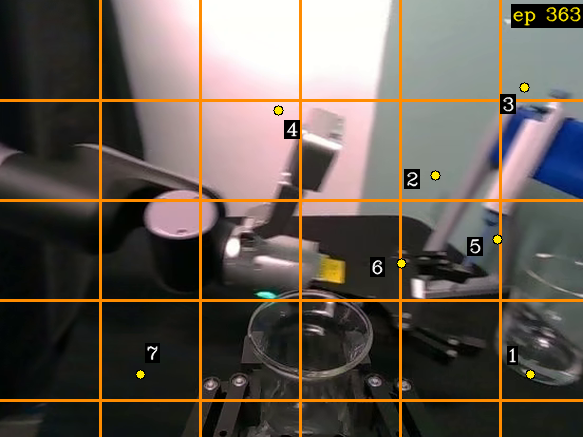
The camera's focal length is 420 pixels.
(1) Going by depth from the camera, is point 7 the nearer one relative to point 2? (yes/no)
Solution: Yes.
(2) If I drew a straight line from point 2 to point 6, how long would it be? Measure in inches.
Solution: 19.4 in.
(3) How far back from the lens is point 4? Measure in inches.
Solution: 40.1 in.
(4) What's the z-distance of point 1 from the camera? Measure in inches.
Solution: 18.0 in.
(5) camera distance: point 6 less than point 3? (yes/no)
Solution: Yes.
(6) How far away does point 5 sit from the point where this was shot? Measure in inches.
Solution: 24.1 in.
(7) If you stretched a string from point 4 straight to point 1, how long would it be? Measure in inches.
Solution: 30.3 in.
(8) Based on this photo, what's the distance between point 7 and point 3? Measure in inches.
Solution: 24.8 in.
